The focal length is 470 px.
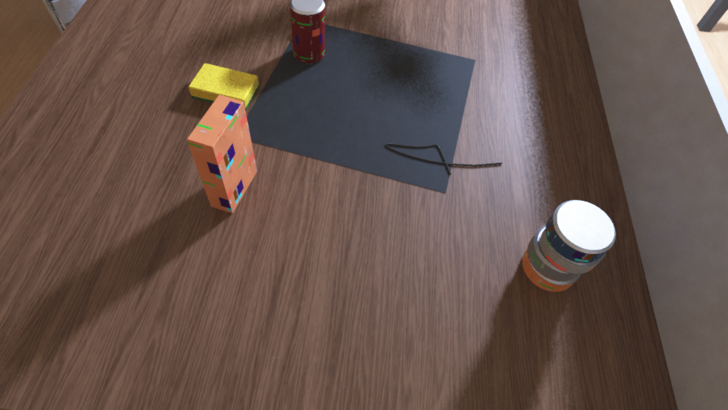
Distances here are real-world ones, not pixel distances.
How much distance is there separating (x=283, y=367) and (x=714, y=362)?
556 mm

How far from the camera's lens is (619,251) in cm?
78.6

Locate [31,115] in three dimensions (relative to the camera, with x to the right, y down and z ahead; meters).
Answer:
(-0.603, -0.161, 0.858)

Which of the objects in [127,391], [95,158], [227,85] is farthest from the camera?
[227,85]

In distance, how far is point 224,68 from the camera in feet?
3.013

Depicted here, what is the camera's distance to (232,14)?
3.473ft

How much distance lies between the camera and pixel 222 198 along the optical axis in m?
0.742

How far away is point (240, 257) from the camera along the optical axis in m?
0.732

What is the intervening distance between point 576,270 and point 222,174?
0.522 meters

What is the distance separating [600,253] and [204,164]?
0.555 metres

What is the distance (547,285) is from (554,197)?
190mm

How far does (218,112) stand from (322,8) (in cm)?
35.3

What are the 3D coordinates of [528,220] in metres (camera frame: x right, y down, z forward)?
(0.281, 0.026, 0.808)

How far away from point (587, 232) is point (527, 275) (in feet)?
0.449

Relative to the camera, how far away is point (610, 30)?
0.991 metres

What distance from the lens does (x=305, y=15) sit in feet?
2.906

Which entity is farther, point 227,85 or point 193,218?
point 227,85

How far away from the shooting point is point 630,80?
88.5cm

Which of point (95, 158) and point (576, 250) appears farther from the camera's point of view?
point (95, 158)

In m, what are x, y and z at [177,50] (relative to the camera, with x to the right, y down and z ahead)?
(-0.386, -0.319, 0.980)

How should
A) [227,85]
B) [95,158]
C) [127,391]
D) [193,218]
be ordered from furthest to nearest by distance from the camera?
[227,85]
[95,158]
[193,218]
[127,391]

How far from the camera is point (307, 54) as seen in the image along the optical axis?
959 millimetres
